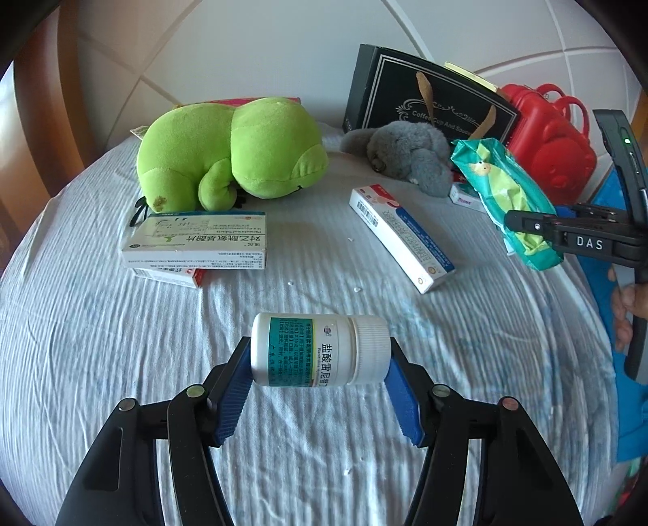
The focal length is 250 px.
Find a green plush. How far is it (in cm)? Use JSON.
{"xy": [230, 153], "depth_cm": 20.2}
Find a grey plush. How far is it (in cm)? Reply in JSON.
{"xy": [409, 153], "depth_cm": 29.5}
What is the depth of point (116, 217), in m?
0.224
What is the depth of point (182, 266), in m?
0.172
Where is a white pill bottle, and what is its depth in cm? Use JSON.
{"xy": [319, 350], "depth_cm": 9.4}
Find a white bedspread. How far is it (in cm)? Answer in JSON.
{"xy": [283, 445], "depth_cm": 13.7}
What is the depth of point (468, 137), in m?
0.316
